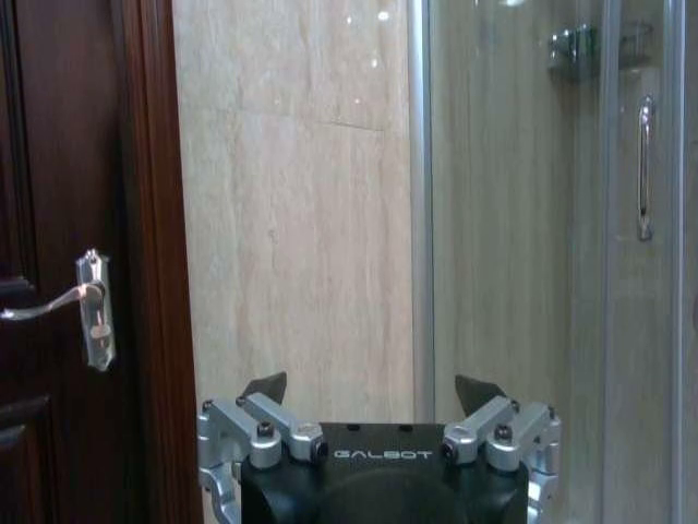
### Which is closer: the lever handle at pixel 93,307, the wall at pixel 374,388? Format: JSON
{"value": "lever handle"}

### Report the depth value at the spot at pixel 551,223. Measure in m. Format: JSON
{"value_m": 0.631}

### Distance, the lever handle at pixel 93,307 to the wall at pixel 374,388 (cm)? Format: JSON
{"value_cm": 54.7}

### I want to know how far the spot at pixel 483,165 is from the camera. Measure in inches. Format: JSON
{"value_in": 28.7}

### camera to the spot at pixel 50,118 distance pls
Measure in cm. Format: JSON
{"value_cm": 55.6}

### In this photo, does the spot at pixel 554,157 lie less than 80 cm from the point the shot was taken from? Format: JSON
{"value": true}

